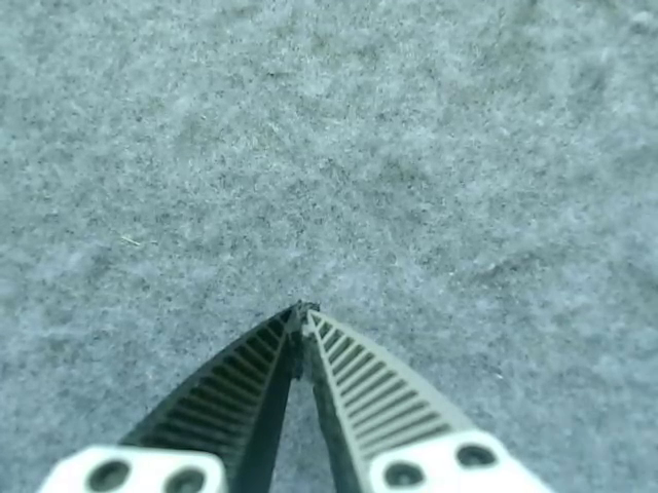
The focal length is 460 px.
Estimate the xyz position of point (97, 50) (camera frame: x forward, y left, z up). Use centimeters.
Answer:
(15.4, 7.7, 6.5)

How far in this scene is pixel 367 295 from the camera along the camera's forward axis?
0.140 m

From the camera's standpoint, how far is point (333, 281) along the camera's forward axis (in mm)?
141

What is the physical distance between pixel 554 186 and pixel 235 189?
0.319 feet

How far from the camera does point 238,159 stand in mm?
147

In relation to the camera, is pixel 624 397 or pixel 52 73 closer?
pixel 624 397

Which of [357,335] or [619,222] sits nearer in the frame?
[357,335]

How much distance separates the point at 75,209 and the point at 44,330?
39mm

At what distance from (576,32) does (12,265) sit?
0.192 m

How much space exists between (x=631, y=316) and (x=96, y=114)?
176 mm

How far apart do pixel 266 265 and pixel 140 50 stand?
0.272 ft

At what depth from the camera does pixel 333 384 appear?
10.0cm

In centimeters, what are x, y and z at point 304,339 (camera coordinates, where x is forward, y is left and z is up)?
(12.3, 0.6, -2.5)

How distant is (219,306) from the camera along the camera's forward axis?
14.2cm

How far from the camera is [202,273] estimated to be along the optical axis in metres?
0.144

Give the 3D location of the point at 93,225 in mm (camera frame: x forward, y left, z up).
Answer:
(148, 75, 7)

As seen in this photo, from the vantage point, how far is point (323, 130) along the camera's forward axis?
0.146 metres

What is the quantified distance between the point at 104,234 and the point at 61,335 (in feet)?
0.111

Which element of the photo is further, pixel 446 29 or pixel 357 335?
pixel 446 29

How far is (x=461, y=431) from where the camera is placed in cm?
8.0

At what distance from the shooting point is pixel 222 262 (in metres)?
0.144
